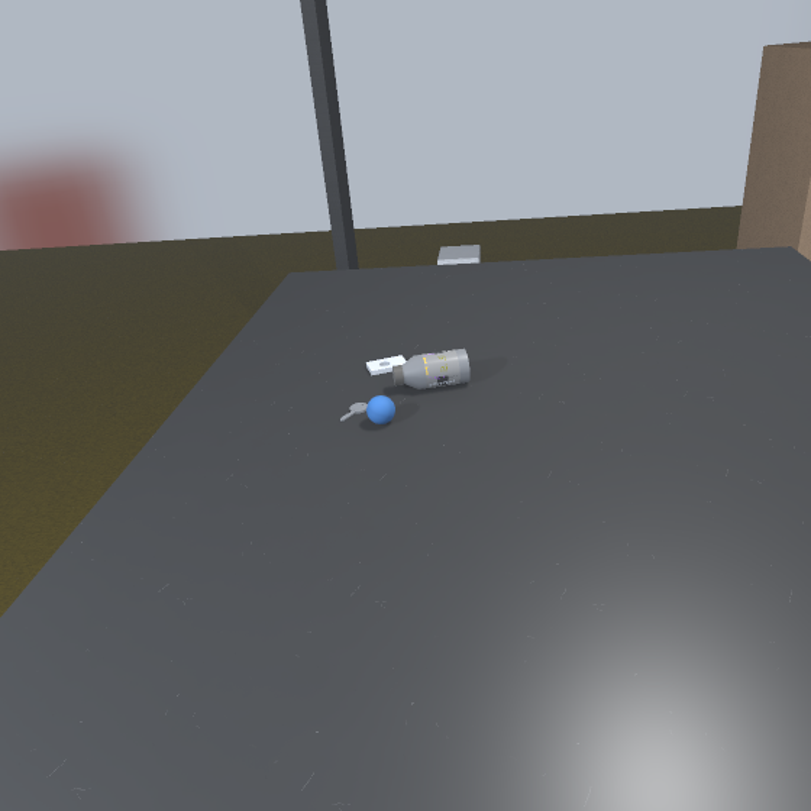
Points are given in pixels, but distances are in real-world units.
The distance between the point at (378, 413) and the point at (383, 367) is 18.7 cm.
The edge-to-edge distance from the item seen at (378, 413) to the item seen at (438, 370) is 6.2 cm.
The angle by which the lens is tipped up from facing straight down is 62°.
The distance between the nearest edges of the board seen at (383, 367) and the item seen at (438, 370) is 5.2 cm.
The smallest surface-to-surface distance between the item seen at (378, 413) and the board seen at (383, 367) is 13.9 cm.
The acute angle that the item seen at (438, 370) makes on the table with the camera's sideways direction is 9°.
